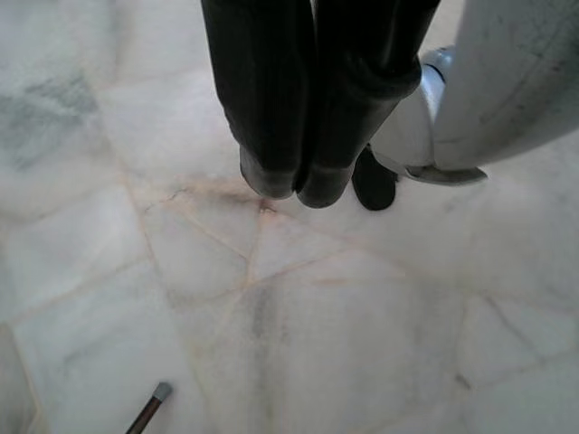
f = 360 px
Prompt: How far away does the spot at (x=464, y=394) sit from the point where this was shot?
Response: 59.9 cm.

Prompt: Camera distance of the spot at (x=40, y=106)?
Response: 62.6 cm.

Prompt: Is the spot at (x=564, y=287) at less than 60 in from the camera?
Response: Yes.

